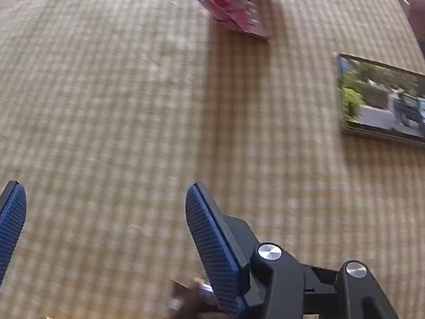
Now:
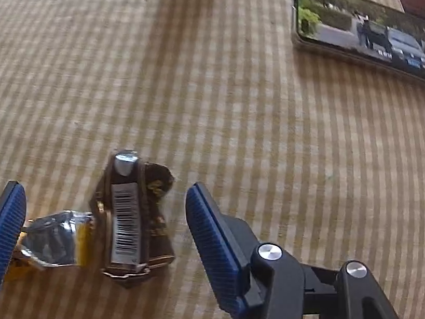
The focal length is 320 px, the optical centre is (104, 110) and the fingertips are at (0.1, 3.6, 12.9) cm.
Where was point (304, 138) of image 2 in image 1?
[353, 227]
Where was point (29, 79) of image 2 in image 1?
[74, 174]
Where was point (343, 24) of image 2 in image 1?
[382, 101]
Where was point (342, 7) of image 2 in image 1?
[380, 82]
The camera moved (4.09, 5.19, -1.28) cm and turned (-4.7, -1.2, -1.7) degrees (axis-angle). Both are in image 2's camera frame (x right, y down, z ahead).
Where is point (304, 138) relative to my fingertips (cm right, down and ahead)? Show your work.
Same point in image 1: (353, 227)
Lens distortion: too large to triangulate
Depth by eye ≈ 16.7 cm
Right of the camera ≈ 12.2 cm
Down from the camera ≈ 1.7 cm
Offset = (right, down, depth) - fingertips = (12.2, 1.7, 16.7) - (0.1, 3.6, 12.9) = (12.1, -1.9, 3.8) cm
Between the fingers? no
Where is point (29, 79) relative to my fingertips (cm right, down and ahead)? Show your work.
Same point in image 1: (74, 174)
Lens distortion: small
Without the rotation = (74, 174) rotated by (4.7, 1.2, 1.7) degrees = (80, 146)
Shift in y = 146 - 79 = 67 px
Pixels from centre = 146 - 110 = 36 px
Depth = (focal length × move down - pixels from centre × move ahead) / shift = (320 × 5.19 - 36 × (-1.28)) / 67 = (1660.8 - (-46.08)) / 67 = 1706.88 / 67 = 25.5 cm
Right of the camera = (x - centre x) × depth / focal length = (29 - 104) × 25.5 / 320 = -6.0 cm
Down from the camera = (y - centre y) × depth / focal length = (79 - 110) × 25.5 / 320 = -2.5 cm
Offset = (right, down, depth) - fingertips = (-6.0, -2.5, 25.5) - (0.1, 3.6, 12.9) = (-6.1, -6.1, 12.6) cm
Between the fingers? no
